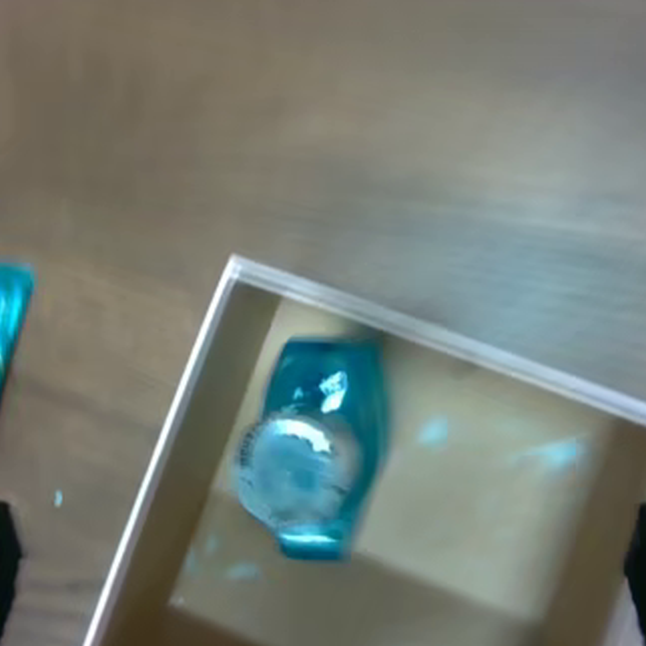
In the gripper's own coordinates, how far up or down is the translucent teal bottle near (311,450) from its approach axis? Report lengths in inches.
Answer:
1.5 in down
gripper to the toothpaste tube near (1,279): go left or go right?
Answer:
left
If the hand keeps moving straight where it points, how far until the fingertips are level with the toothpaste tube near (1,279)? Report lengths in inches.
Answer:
10.6 in
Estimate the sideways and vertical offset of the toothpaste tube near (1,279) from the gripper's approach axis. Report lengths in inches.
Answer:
7.1 in left, 2.9 in down
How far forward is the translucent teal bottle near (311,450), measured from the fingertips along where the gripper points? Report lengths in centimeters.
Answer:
7.0 cm
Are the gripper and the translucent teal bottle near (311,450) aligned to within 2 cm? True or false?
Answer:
false
